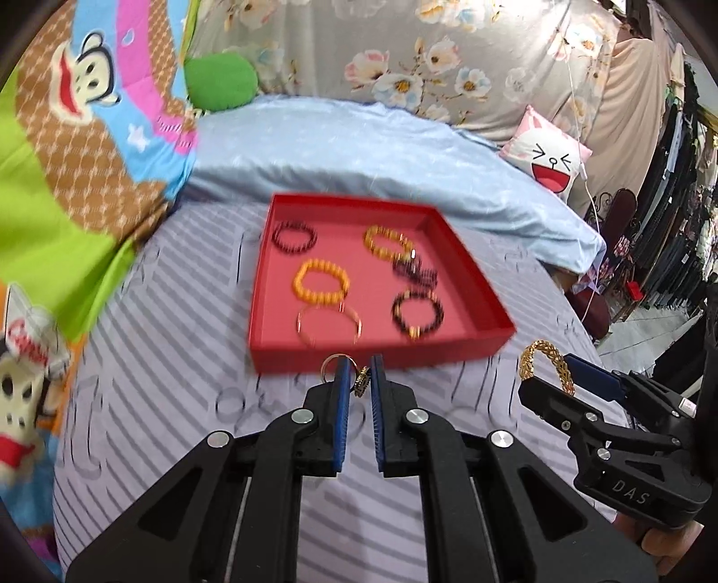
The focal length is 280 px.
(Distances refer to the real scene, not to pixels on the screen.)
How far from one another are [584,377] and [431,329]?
0.545 feet

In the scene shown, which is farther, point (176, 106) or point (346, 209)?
point (176, 106)

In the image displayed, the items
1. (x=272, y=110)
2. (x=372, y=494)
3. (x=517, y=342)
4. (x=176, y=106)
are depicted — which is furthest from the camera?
(x=272, y=110)

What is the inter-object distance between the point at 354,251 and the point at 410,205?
0.379 ft

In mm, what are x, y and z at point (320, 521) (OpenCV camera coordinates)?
(-28, 162, 143)

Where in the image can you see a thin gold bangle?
(328,323)

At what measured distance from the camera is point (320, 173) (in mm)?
463

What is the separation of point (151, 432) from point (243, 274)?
7.75 inches

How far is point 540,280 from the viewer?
41.2 cm

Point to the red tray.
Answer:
(381, 354)

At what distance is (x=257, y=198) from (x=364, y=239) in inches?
9.43

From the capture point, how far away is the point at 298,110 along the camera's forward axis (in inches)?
32.99

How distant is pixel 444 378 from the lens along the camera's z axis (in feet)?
0.81

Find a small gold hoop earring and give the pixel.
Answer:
(361,380)

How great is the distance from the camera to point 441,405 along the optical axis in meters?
0.23

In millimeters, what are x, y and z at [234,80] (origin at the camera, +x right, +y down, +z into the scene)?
(-470, -794, 733)

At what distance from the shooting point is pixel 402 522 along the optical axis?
15.0 cm

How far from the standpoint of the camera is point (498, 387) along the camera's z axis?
0.811ft

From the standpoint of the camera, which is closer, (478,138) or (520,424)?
(520,424)

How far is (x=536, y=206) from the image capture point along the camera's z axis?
63.0 cm
